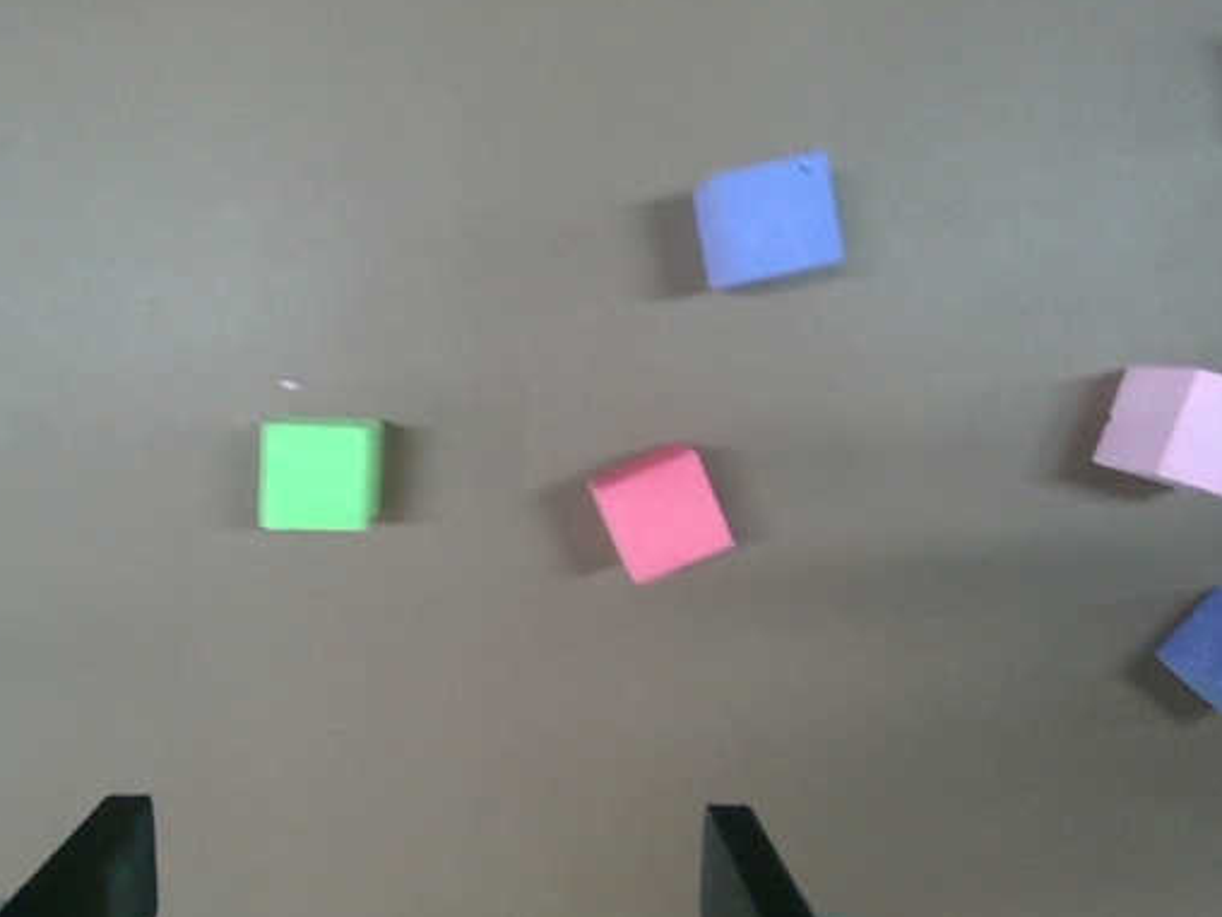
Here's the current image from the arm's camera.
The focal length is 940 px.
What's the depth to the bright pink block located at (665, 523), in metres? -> 0.531 metres
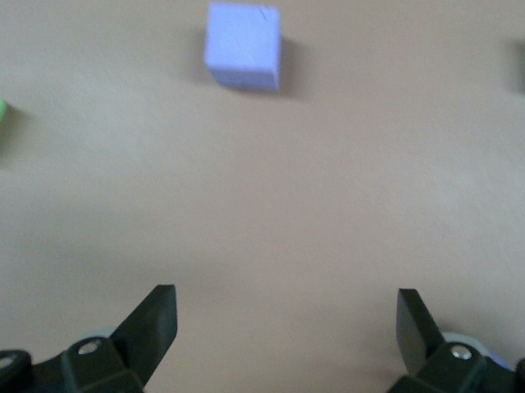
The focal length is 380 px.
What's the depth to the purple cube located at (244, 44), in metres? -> 0.336 metres
